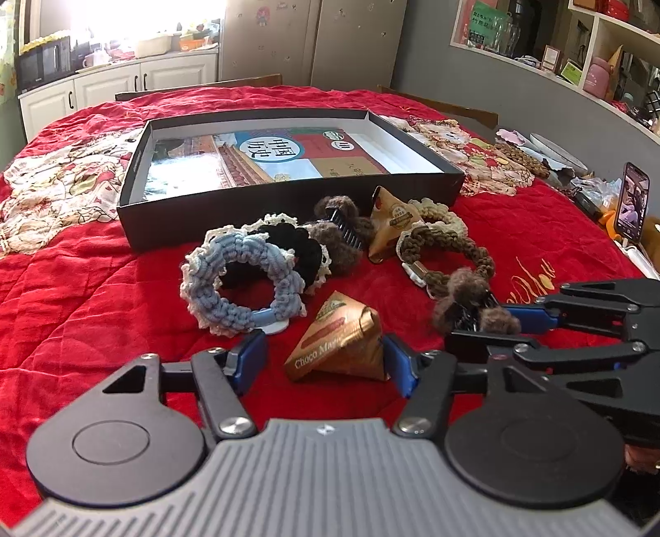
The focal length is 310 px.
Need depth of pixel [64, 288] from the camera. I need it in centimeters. 16.3 centimeters.
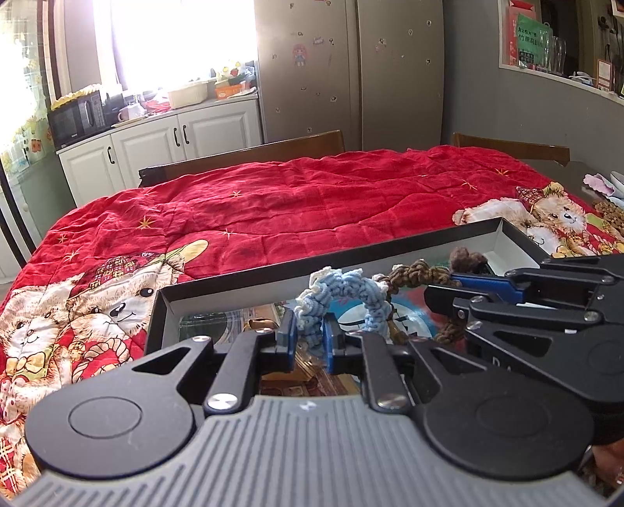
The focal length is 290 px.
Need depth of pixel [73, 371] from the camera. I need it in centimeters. 16.9 centimeters.
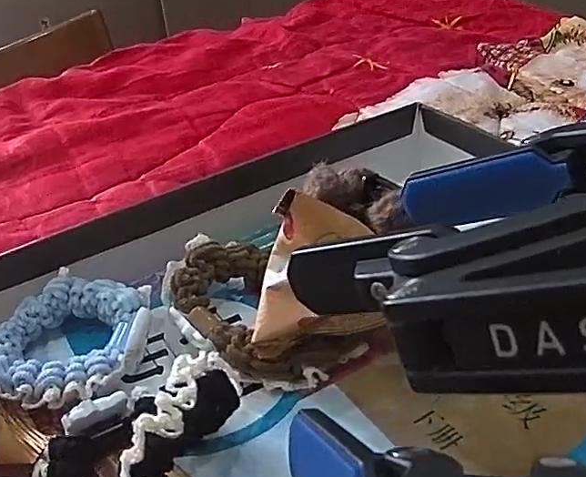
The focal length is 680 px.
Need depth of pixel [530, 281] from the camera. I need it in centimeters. 10.4 centimeters.
